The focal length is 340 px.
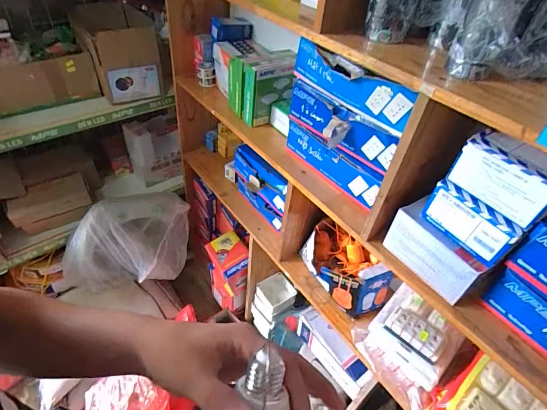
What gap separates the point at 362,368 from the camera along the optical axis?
2.846 feet

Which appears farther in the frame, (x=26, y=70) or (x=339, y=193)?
(x=26, y=70)

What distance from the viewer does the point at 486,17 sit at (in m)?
0.345

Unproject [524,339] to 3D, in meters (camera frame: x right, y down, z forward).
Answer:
(0.354, 0.190, 0.492)

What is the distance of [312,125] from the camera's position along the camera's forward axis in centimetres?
68.5

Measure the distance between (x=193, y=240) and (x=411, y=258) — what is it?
3.372ft

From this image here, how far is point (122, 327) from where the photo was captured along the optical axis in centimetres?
27.9

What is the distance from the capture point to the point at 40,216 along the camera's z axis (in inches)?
44.44

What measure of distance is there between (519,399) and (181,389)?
1.956 feet

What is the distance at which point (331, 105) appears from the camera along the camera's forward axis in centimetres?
61.3

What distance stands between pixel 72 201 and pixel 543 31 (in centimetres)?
128.6

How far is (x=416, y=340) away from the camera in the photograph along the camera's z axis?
62.1 centimetres

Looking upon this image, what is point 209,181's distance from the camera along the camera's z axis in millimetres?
1151

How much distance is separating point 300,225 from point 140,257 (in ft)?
2.061

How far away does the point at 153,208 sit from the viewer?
1.186 meters

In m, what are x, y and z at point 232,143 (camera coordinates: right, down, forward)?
(-0.145, -0.217, 1.186)

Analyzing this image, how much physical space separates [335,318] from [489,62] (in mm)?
627

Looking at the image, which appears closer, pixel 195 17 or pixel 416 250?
pixel 416 250

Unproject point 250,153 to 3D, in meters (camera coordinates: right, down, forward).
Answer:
(-0.064, -0.142, 0.922)

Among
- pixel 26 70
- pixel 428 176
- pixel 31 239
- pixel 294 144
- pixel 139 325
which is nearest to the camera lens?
pixel 139 325

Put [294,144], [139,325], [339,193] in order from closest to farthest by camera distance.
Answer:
[139,325]
[339,193]
[294,144]

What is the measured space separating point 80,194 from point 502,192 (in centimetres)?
121.5

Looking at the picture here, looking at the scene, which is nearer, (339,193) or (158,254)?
(339,193)
